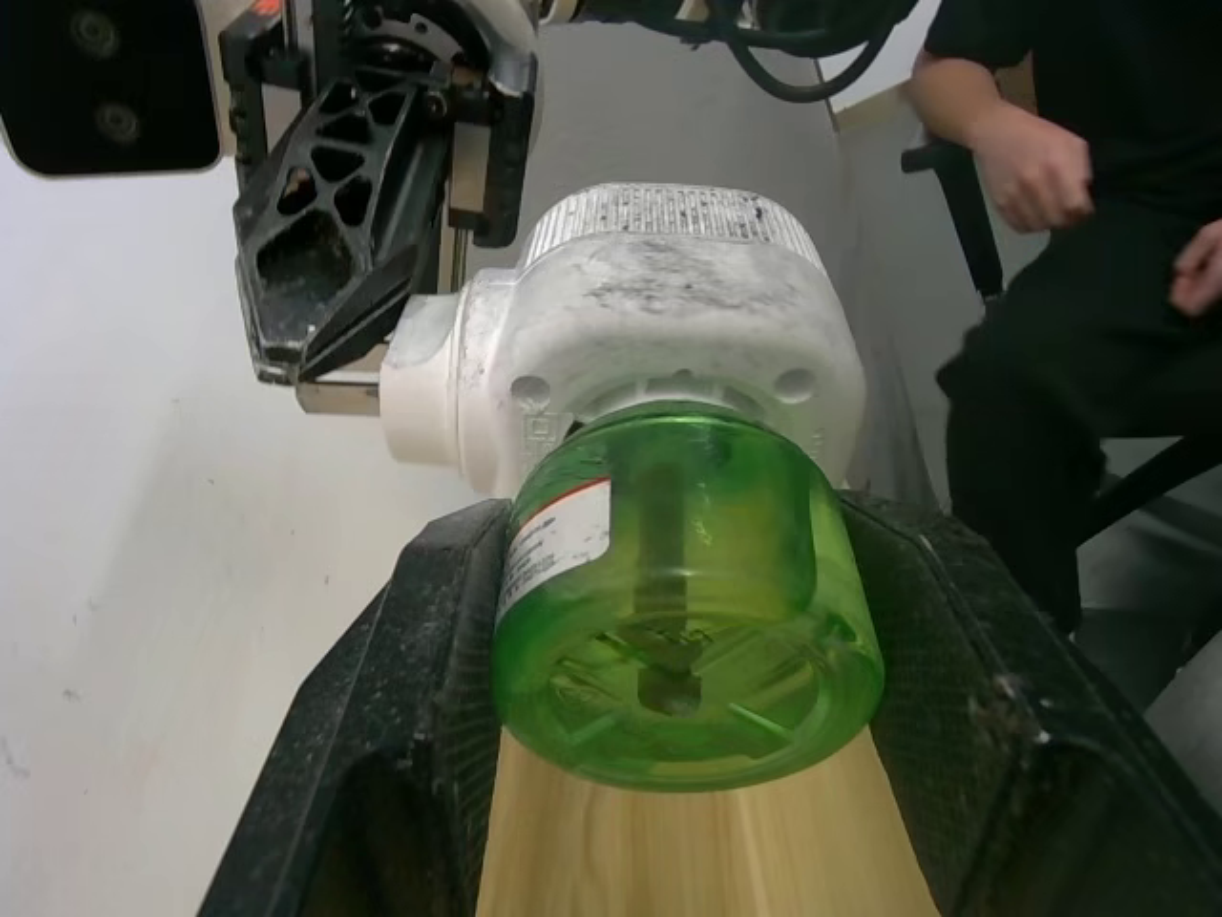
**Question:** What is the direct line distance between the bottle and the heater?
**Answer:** 4.1 cm

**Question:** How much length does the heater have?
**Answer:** 8.3 cm

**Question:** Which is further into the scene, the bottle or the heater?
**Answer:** the heater

